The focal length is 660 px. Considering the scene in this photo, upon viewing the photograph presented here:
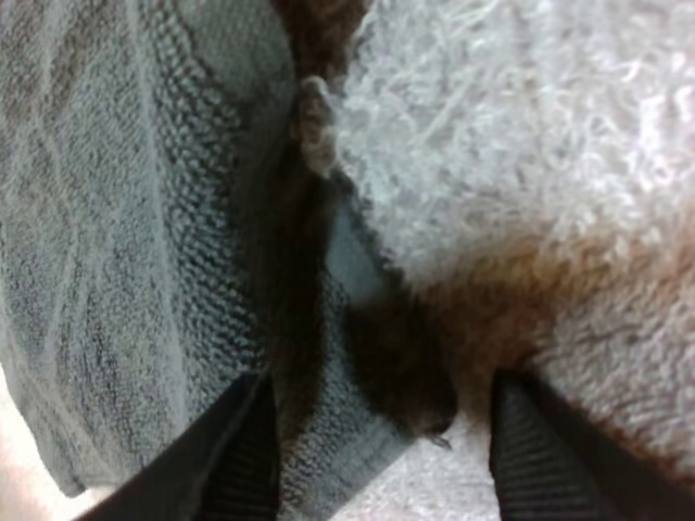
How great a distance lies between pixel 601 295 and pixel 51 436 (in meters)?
0.228

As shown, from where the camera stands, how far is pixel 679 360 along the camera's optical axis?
0.089m

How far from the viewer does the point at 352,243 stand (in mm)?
122

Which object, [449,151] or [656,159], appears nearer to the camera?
[656,159]

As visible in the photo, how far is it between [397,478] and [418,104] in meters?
0.074

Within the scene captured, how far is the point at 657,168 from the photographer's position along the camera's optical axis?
0.083 metres

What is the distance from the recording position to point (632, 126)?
0.084m

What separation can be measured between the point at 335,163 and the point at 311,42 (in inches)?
0.81

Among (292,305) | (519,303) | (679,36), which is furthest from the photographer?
(292,305)

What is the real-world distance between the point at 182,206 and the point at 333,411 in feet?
0.163

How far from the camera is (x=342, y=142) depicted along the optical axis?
0.384ft

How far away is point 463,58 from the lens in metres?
0.097

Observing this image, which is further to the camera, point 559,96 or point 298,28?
point 298,28

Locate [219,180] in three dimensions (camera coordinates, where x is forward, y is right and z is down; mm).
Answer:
(114, -23, -16)

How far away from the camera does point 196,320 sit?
133 millimetres

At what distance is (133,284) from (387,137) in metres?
0.076

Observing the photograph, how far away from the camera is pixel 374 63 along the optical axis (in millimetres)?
107

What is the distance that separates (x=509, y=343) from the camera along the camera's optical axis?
0.106 m

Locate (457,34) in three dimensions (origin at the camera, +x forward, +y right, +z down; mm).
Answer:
(96, 15, -34)

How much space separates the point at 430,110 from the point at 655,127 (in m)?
0.034

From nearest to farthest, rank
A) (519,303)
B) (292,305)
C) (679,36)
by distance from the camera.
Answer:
(679,36)
(519,303)
(292,305)

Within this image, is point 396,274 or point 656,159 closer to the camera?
point 656,159

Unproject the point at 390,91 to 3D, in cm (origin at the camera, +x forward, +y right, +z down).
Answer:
(10.7, 0.6, -2.9)
